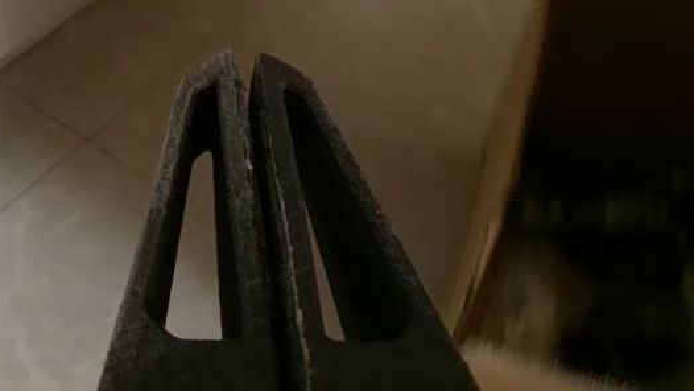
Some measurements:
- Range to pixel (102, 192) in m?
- Approximately 1.25 m
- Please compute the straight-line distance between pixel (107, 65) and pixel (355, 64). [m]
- Approximately 0.42 m
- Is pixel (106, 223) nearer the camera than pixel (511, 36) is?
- Yes
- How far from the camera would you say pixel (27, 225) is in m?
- Approximately 1.20 m
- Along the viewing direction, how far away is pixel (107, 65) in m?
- Approximately 1.41 m
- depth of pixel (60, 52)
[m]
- Approximately 1.41 m
